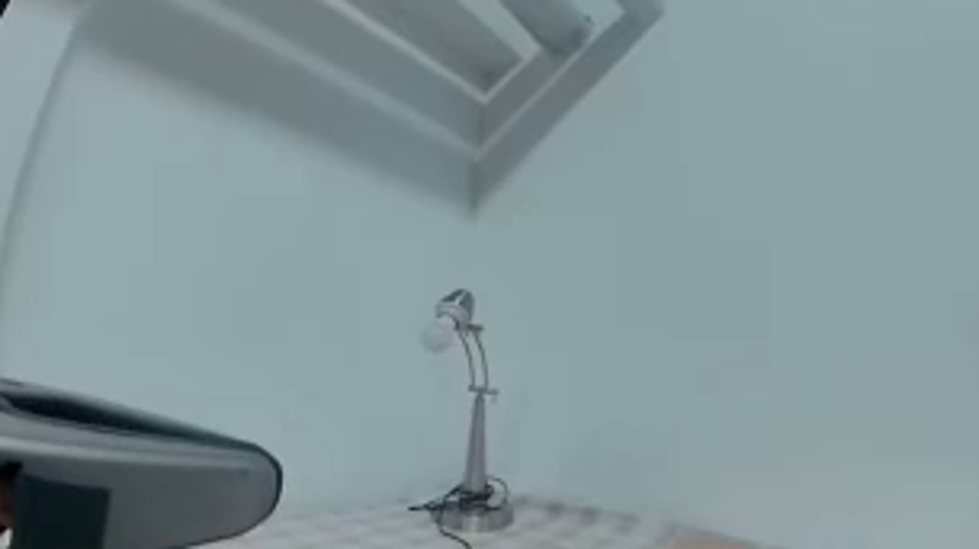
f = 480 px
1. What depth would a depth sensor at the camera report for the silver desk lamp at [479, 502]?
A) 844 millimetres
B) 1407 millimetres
A
